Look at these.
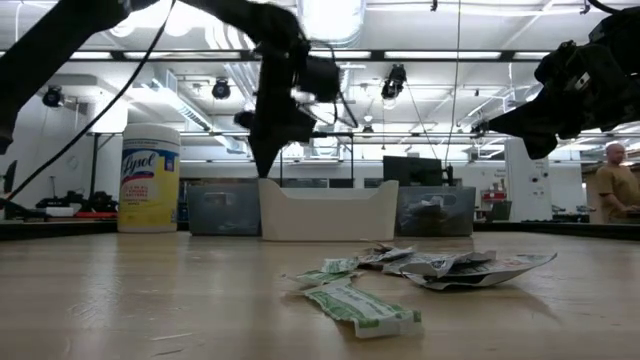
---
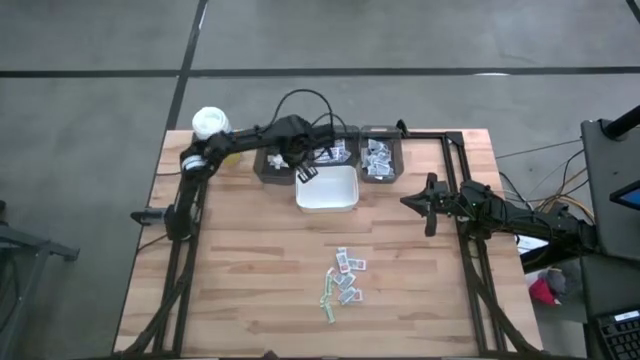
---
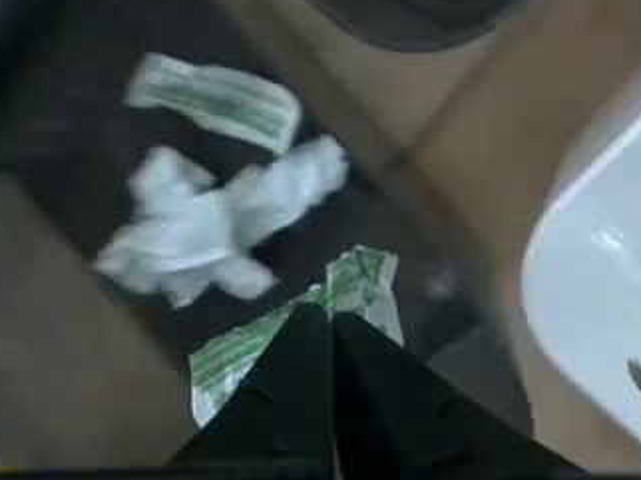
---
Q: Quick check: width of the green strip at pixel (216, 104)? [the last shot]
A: approximately 0.9in
